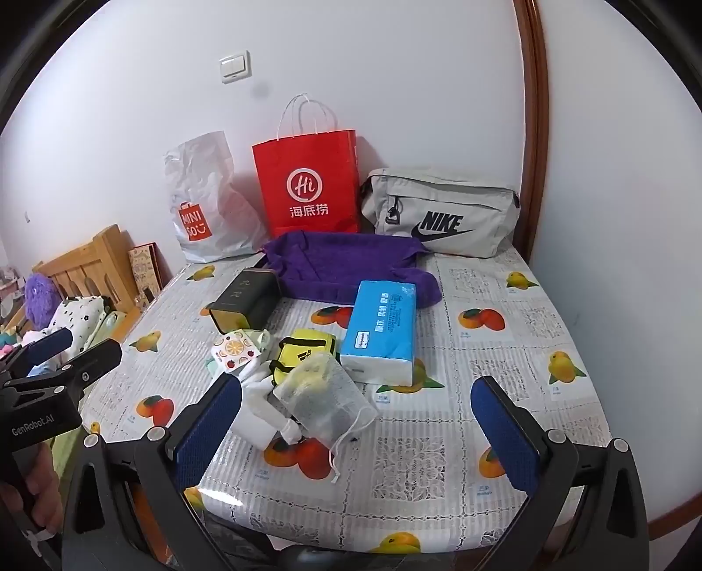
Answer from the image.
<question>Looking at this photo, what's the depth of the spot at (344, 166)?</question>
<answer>The spot at (344, 166) sits about 55.2cm away.</answer>
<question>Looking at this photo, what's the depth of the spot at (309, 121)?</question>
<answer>The spot at (309, 121) sits about 58.7cm away.</answer>
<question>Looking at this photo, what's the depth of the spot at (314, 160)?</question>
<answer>The spot at (314, 160) sits about 54.5cm away.</answer>
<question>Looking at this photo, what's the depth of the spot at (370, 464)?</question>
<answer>The spot at (370, 464) sits about 25.5cm away.</answer>
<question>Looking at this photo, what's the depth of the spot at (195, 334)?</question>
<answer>The spot at (195, 334) sits about 43.7cm away.</answer>
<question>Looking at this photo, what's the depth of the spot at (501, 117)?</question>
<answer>The spot at (501, 117) sits about 53.1cm away.</answer>
